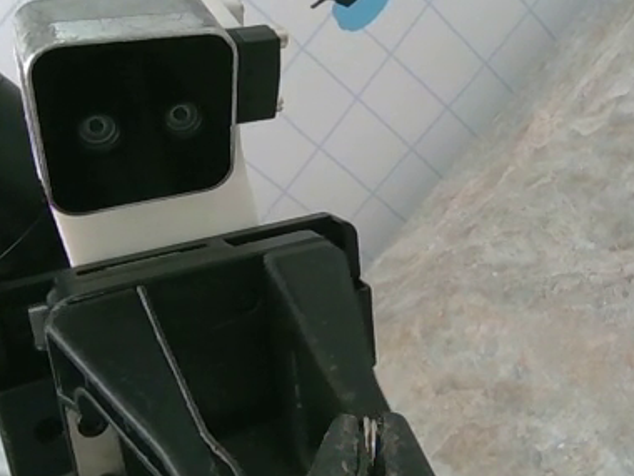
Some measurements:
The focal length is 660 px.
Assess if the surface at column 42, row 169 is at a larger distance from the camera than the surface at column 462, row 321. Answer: no
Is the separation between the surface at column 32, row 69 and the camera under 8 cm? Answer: no
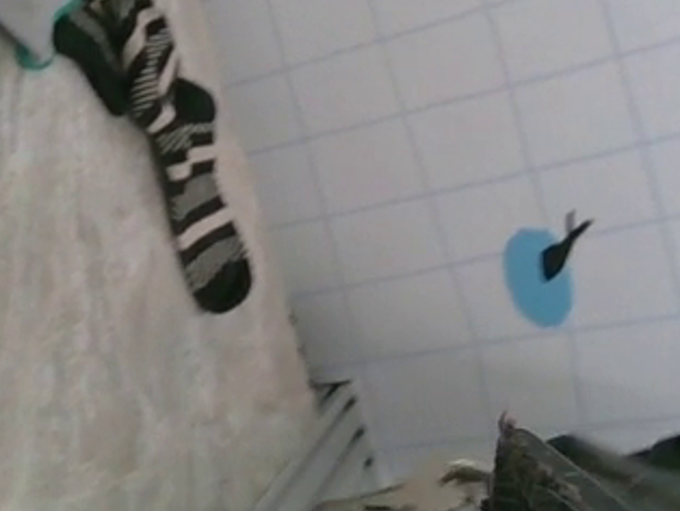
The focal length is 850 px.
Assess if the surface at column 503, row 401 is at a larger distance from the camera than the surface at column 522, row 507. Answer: yes
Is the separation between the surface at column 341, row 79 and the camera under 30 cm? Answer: no
